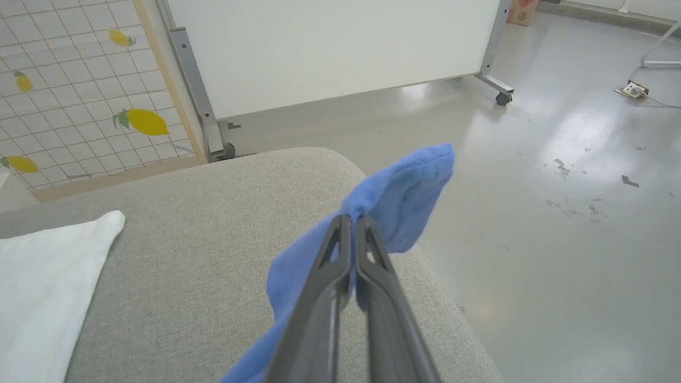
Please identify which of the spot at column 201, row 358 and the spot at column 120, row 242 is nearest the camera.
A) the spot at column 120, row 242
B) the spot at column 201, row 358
B
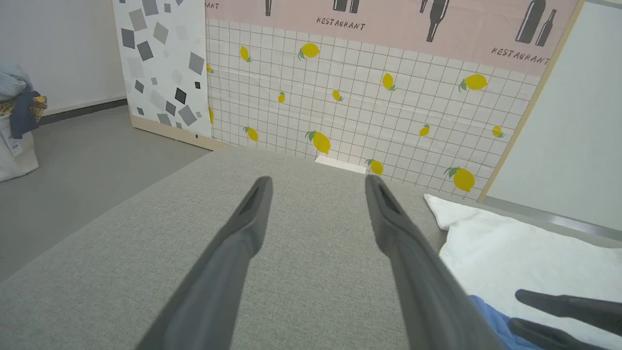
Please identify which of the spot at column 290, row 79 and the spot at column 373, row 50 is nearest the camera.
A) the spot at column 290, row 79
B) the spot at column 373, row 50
B
